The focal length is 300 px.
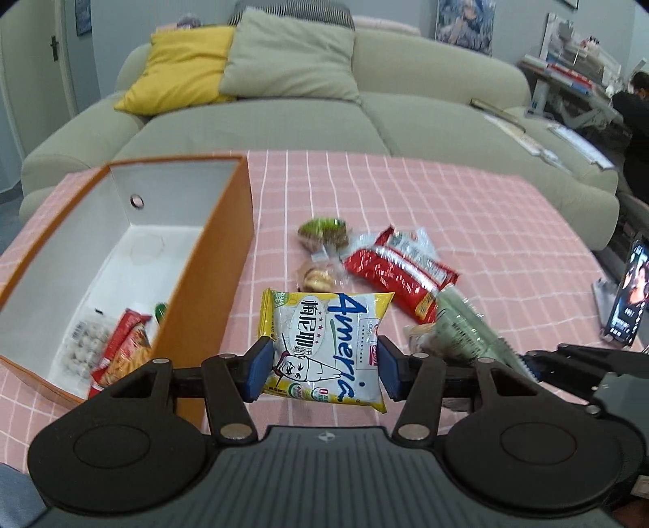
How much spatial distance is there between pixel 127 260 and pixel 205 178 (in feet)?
0.52

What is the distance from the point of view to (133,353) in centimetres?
20.8

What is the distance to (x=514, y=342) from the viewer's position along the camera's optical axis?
0.30 metres

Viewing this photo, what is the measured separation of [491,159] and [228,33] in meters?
0.96

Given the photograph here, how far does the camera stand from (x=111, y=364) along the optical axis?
21.0 cm

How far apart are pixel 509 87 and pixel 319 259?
4.831 feet

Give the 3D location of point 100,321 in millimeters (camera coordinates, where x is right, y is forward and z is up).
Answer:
(-267, 282, -59)

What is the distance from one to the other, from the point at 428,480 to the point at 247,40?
1.11m

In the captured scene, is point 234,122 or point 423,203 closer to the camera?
point 423,203

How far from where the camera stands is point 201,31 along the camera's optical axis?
782 mm

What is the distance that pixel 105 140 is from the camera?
62.9 cm

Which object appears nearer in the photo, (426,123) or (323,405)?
(323,405)

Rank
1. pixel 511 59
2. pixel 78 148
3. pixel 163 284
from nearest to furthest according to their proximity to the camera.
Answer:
pixel 163 284
pixel 78 148
pixel 511 59

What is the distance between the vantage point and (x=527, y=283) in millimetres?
369

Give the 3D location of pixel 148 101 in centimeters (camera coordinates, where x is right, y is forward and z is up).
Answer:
(-57.1, 73.9, 54.8)

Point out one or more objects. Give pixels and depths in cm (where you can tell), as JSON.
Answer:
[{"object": "stand", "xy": [604, 300]}, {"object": "clear-wrapped pastry", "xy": [314, 276]}, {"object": "orange box", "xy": [211, 276], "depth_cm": 24.9}]

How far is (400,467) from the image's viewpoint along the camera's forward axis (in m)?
0.05

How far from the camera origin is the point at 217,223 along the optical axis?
255mm
